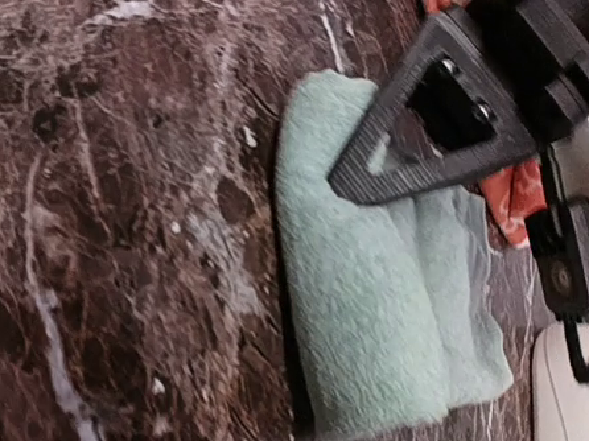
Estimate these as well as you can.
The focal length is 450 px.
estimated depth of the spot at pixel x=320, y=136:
15.9cm
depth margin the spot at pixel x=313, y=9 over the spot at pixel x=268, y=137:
5.6cm
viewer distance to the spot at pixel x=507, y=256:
36.9cm
